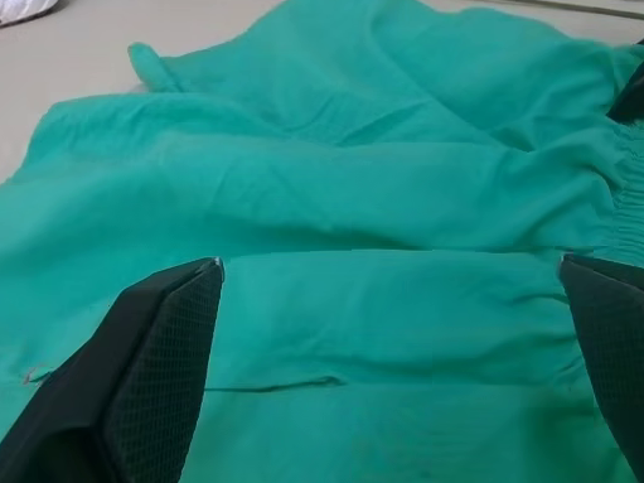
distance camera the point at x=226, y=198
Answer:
It's roughly 0.191 metres from the lens.
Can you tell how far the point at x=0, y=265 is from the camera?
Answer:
It's about 0.200 metres away.
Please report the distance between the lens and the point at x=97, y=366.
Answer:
Looks like 0.066 metres.
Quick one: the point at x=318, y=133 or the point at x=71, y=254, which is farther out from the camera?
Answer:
Looks like the point at x=318, y=133.
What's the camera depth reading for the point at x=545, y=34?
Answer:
About 0.266 metres from the camera.
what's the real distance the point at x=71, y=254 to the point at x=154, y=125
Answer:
0.100 metres
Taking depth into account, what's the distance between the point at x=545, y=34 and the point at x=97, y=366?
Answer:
It comes to 0.283 metres.
